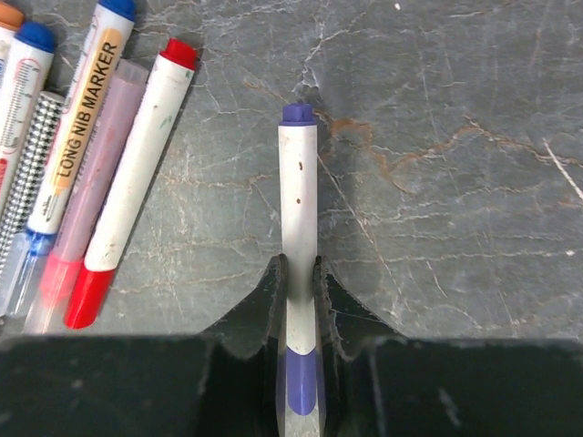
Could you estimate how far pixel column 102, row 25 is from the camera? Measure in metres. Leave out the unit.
0.131
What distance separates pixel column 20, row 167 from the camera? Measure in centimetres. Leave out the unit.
14.9
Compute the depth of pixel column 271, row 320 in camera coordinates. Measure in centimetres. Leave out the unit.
8.7
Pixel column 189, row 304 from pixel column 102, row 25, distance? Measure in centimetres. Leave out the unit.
11.0
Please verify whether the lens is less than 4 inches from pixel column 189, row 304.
No
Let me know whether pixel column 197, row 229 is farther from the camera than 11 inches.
No
